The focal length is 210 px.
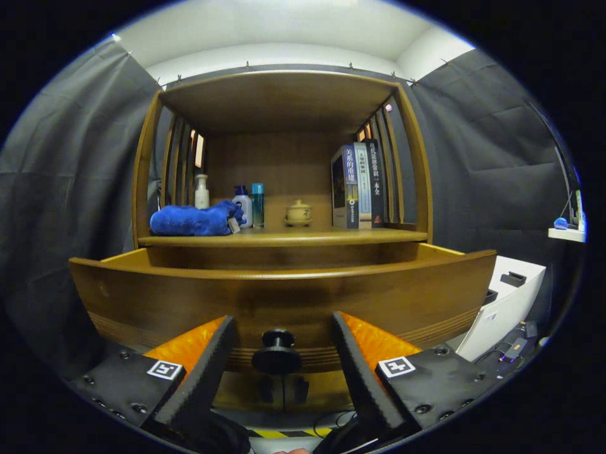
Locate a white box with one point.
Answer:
(506, 302)

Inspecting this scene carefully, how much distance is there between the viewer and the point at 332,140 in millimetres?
687

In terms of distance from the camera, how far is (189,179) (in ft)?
1.748

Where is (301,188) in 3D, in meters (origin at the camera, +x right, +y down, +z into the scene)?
(-0.004, -0.148, 0.687)

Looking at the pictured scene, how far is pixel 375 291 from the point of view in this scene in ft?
0.506

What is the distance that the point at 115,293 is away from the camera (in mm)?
133

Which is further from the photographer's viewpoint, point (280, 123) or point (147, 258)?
point (280, 123)

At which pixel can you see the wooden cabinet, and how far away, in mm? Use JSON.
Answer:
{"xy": [283, 94], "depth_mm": 421}

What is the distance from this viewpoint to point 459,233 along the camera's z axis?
1.056 m

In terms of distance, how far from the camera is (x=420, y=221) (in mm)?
357

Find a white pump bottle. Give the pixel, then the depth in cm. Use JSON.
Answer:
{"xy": [202, 192], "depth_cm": 56.8}

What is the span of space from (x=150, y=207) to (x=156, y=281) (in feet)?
3.886

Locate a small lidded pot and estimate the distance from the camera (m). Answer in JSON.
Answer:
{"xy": [298, 212], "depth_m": 0.599}

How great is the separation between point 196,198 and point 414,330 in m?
0.630

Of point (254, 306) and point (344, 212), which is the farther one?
point (344, 212)

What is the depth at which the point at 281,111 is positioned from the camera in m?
0.513

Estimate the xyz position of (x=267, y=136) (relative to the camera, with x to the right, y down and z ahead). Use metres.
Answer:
(-0.119, -0.376, 0.672)

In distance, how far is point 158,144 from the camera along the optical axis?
39.35 inches

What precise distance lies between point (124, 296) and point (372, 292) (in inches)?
9.16

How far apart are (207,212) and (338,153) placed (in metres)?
0.403

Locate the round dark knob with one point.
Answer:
(277, 353)

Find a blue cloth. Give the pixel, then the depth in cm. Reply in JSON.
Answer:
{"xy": [191, 221], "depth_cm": 34.4}

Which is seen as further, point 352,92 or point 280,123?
point 280,123
